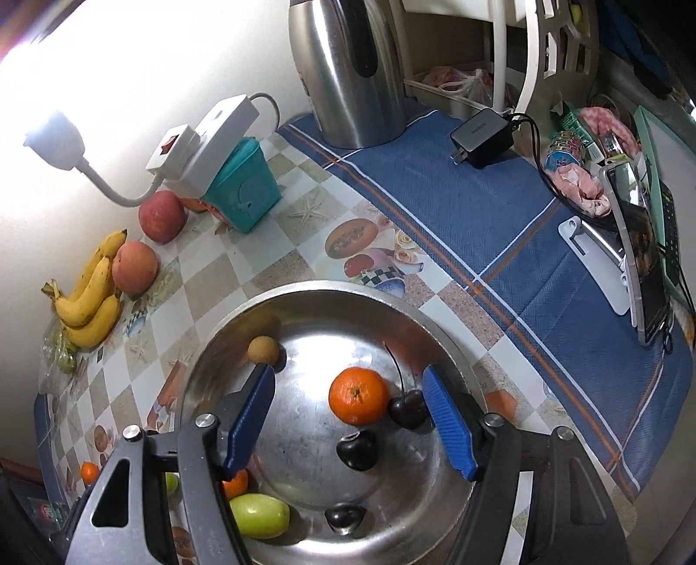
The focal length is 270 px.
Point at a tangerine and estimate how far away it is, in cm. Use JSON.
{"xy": [359, 395], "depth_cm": 15.3}
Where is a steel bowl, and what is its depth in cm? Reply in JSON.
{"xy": [329, 326], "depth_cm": 20.4}
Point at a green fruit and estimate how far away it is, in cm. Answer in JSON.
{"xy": [262, 516], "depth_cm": 13.0}
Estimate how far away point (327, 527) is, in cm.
14.4
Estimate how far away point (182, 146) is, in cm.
16.1
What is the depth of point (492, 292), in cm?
19.1
